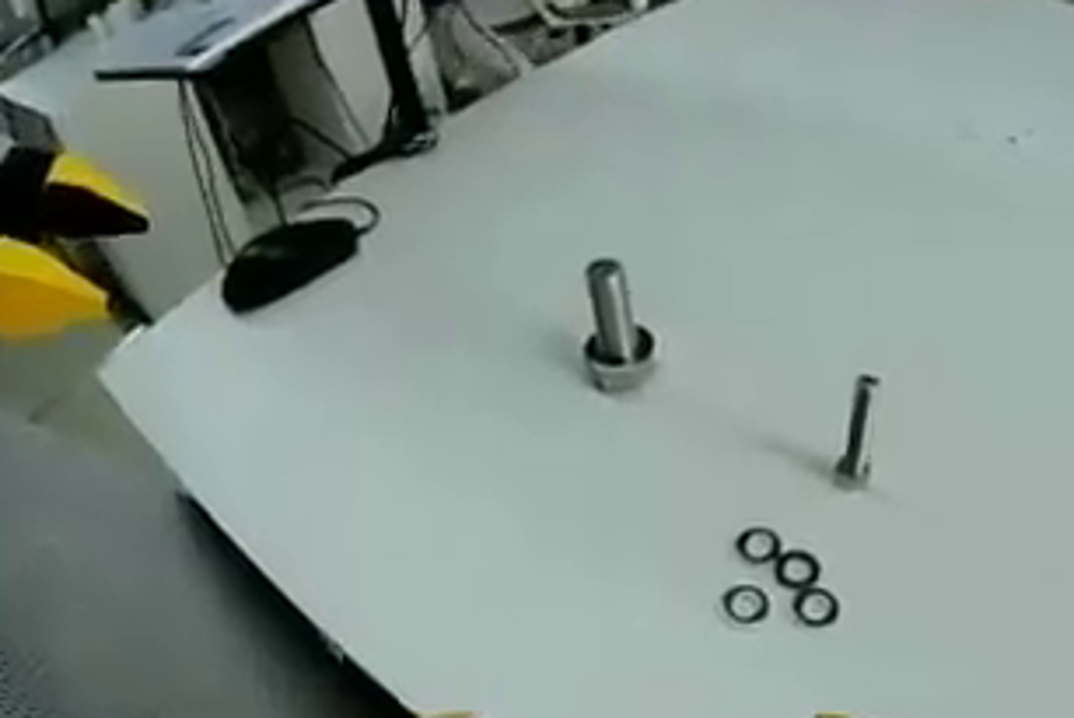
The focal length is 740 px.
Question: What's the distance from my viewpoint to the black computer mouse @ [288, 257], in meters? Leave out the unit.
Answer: 0.501

